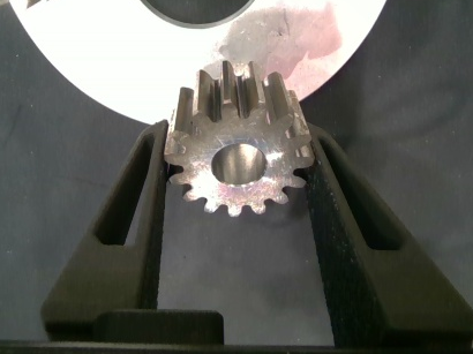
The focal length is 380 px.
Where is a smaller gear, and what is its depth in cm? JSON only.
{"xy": [235, 167], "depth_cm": 11.2}
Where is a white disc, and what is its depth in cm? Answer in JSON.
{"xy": [98, 54], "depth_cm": 14.8}
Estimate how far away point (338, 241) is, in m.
0.086
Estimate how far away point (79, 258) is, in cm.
7.3
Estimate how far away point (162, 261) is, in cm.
22.0
